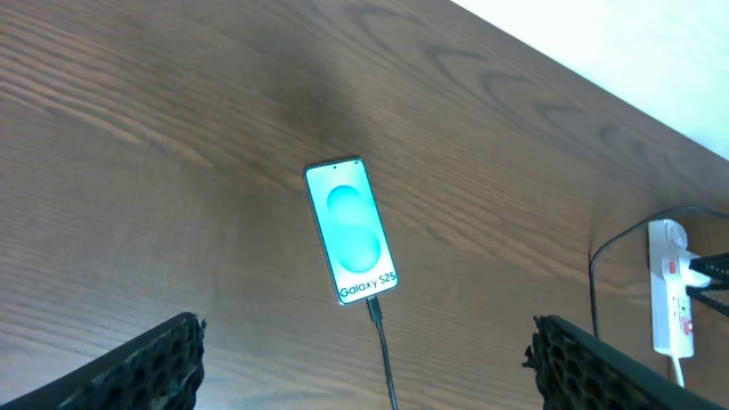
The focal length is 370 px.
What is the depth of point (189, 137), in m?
0.353
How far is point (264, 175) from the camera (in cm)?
37.3
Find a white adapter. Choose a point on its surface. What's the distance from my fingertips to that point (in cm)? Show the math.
Where the fingertips would meet: at (364, 336), depth ≈ 9.5 cm
White adapter: at (672, 275), depth ≈ 53.9 cm
Ahead = object depth − fingertip depth = 53.9 − 9.5 = 44.4 cm
Right of the fingertips ≈ 44.9 cm
Down from the fingertips ≈ 6.9 cm
Distance = √(ahead² + right² + down²) = √(44.4² + 44.9² + 6.9²) = 63.5 cm
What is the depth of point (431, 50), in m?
0.496
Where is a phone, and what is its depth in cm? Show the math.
Position in the image: (353, 237)
Edges: (330, 162), (370, 295)
Span in the image = √((370 − 330)² + (295 − 162)²) = 139 px
Real span ≈ 14.6 cm
Depth = focal length × real span ÷ span in the image = 370 × 14.6 ÷ 139 = 38.9 cm
